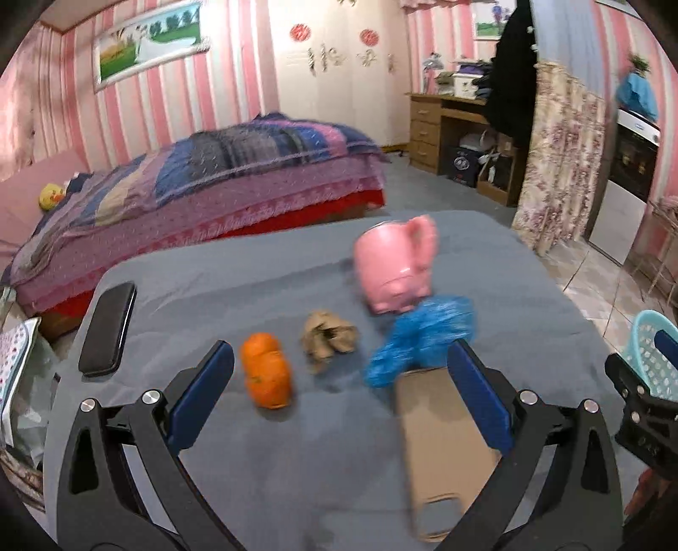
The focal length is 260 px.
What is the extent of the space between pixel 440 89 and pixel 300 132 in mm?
1872

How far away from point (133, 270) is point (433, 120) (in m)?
2.319

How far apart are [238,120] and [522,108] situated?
2668mm

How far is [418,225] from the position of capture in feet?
0.757

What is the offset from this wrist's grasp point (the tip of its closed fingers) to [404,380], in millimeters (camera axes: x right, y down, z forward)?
(56, 59, 73)

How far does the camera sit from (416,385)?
0.653 ft

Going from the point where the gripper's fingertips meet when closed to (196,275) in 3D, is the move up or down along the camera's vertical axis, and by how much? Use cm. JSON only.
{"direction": "up", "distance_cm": 2.7}

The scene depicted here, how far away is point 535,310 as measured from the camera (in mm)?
248

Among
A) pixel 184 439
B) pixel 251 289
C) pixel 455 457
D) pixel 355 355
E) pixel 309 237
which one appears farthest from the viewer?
pixel 309 237

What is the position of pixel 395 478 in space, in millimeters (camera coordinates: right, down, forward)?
(41, 151, 142)

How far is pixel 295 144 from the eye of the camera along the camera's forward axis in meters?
1.022

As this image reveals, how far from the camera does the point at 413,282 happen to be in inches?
9.31

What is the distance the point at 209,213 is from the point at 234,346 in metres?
0.884

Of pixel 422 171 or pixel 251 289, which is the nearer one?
pixel 251 289

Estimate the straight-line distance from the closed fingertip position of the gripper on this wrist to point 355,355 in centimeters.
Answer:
11.3

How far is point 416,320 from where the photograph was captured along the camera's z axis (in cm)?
19.8

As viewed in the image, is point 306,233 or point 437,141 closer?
point 306,233

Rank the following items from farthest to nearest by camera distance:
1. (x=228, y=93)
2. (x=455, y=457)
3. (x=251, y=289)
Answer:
(x=228, y=93)
(x=251, y=289)
(x=455, y=457)

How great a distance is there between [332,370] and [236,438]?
0.105m

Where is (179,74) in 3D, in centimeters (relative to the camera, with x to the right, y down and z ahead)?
(-165.7, -202.7, 175.4)

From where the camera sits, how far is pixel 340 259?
13.13 inches

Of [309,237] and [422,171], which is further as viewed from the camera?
[422,171]

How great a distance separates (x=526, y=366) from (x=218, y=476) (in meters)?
0.291

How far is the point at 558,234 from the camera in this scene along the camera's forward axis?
1.041 metres

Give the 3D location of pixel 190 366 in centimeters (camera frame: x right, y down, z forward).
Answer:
(-14.9, 9.8, 22.2)

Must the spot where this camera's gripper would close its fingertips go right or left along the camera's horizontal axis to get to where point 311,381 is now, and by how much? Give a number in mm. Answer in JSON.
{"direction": "left", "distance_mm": 24}

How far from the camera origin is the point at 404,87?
2.413m
